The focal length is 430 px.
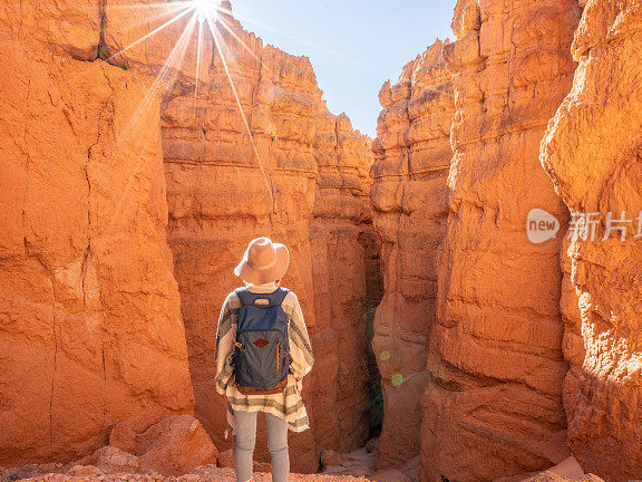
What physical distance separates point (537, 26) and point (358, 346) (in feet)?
36.0

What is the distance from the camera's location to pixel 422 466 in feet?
26.2

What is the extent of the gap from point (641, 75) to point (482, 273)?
3.68 meters

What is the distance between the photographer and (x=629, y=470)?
419 cm

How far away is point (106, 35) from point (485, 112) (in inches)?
232

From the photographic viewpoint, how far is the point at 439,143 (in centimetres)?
1093

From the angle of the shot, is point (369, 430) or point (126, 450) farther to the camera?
point (369, 430)

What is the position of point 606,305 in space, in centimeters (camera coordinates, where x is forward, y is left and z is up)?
(459, -306, -68)

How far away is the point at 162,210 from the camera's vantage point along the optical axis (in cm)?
524

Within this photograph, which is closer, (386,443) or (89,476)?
(89,476)

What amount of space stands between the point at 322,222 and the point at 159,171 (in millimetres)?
9965

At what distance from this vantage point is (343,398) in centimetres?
1335

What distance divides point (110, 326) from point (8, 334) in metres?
0.90

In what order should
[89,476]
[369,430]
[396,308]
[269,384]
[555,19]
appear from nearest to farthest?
[269,384]
[89,476]
[555,19]
[396,308]
[369,430]

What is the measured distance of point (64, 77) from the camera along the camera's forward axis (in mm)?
4188

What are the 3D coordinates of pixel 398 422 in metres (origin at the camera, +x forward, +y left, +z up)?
(10.36, -1.85, -4.28)

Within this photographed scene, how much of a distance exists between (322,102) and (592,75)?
13230 millimetres

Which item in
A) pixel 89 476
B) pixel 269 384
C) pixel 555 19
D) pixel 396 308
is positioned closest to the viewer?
pixel 269 384

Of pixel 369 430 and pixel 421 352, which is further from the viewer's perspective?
pixel 369 430

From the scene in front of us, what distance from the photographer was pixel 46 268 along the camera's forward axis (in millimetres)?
4137

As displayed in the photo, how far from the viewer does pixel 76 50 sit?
4.32 m

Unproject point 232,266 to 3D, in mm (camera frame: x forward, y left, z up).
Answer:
(9198, 1873, -521)

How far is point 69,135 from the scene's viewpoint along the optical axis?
427 centimetres
